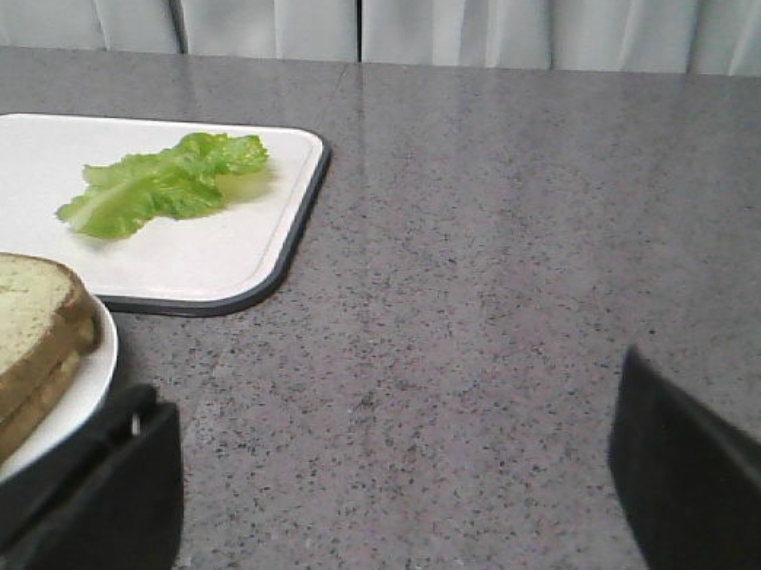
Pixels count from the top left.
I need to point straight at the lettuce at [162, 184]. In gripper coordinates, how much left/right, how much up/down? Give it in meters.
left by 0.157 meters, down by 0.074 meters
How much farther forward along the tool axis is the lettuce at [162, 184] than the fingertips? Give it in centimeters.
about 38.6 centimeters
